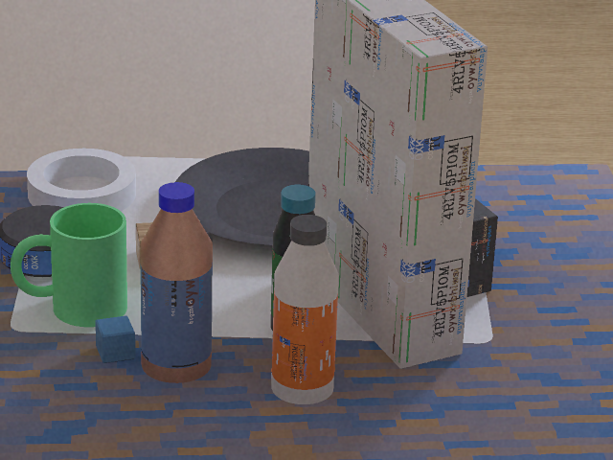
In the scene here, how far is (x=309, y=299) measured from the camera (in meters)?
1.62

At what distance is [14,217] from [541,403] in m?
0.54

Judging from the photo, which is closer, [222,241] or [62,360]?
[62,360]

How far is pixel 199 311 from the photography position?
166.4 cm

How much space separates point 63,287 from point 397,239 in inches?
12.10

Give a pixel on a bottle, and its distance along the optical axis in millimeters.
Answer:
(305, 315), 1624 millimeters

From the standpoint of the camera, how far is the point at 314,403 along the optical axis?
1.67 m

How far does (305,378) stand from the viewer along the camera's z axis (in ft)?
5.43

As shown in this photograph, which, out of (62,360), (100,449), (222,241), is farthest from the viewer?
(222,241)

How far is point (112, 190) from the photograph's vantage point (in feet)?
6.37

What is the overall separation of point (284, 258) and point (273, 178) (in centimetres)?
39.9

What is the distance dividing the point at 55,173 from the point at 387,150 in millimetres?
469

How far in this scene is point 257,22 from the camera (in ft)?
10.80

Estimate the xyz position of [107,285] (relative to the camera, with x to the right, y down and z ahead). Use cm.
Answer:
(-17.7, 4.9, 174.8)

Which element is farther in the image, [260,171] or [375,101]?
[260,171]

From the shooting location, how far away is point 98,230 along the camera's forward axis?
5.865 feet

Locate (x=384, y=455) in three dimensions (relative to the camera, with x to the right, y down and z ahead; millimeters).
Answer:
(64, 184, 1606)

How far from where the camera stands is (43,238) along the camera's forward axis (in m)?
1.74
